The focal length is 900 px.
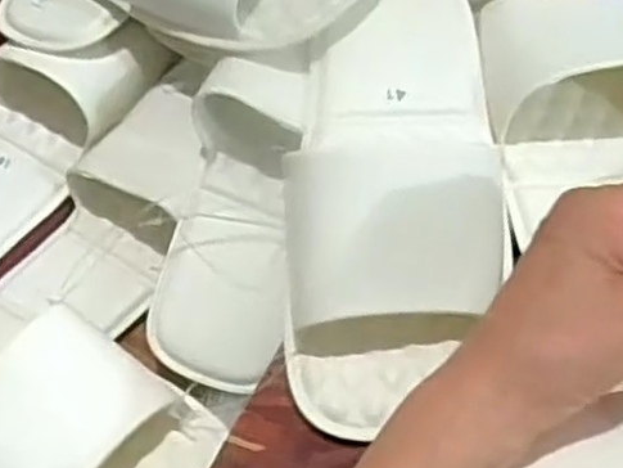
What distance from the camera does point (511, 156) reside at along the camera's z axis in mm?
444

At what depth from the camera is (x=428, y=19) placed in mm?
469

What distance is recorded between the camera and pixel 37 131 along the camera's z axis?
576mm

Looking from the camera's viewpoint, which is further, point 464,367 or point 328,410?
point 328,410

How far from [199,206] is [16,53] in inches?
6.66

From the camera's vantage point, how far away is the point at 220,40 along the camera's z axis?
46.6 centimetres

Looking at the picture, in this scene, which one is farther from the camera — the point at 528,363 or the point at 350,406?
the point at 350,406

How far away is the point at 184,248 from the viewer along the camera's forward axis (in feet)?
1.537

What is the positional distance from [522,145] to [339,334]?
0.455 ft

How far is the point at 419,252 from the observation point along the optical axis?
37.2cm

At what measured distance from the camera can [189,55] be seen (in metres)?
0.562

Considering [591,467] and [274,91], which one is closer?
[591,467]

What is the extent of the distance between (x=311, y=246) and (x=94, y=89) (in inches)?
8.73

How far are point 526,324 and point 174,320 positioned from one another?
21.9 cm

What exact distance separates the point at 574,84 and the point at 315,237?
18.8cm

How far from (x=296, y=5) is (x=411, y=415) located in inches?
9.40

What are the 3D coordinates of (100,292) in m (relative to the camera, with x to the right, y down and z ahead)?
(-0.115, 0.032, 0.502)

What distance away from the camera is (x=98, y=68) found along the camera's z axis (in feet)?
1.775

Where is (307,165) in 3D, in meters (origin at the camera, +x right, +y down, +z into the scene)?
(-0.001, -0.029, 0.381)

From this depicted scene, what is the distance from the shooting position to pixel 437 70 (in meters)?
0.454

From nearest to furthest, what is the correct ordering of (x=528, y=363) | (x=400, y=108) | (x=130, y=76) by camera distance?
1. (x=528, y=363)
2. (x=400, y=108)
3. (x=130, y=76)

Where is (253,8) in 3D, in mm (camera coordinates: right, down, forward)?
(-29, -116, 476)

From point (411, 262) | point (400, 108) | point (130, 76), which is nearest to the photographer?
point (411, 262)
